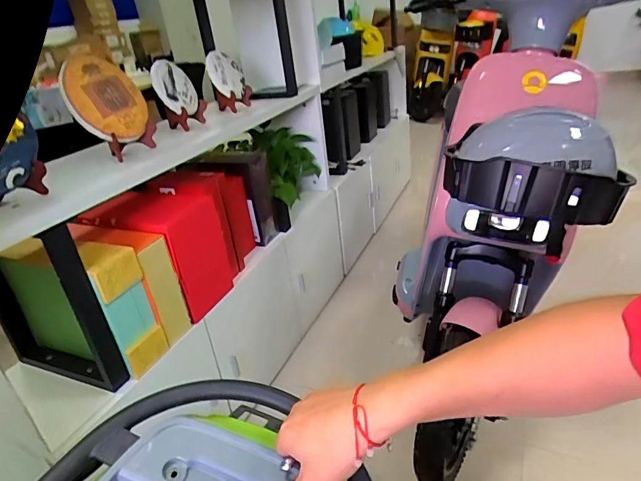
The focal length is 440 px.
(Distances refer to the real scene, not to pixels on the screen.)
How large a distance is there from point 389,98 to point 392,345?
1817 millimetres

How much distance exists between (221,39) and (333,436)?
194.9 cm

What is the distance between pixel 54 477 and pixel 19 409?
1.022ft

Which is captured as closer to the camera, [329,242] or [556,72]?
[556,72]

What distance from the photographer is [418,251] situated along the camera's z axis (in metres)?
1.41

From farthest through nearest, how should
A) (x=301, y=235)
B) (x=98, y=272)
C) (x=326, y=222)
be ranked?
(x=326, y=222)
(x=301, y=235)
(x=98, y=272)

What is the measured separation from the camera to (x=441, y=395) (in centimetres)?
34.7

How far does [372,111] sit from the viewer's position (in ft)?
7.64

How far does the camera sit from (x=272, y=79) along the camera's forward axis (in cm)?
155.0

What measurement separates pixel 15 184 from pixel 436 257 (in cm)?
82.9

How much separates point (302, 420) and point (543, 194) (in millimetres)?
486

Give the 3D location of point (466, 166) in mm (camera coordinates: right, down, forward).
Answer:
(227, -114, 686)

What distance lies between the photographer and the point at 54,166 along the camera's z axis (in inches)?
30.97

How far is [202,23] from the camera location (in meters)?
1.50

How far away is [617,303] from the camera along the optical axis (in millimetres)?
356

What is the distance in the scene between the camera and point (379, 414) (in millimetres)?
350

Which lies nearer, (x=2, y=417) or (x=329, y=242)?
(x=2, y=417)

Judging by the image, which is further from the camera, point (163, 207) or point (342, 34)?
point (342, 34)

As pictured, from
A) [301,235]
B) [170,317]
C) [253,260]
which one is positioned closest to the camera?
[170,317]

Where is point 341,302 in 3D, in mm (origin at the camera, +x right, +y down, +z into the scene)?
(82, 245, 1757)

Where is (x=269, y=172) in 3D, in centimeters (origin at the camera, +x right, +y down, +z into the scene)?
(-15.7, -20.7, 135.0)

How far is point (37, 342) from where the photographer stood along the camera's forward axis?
37.23 inches

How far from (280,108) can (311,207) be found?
1.187 ft
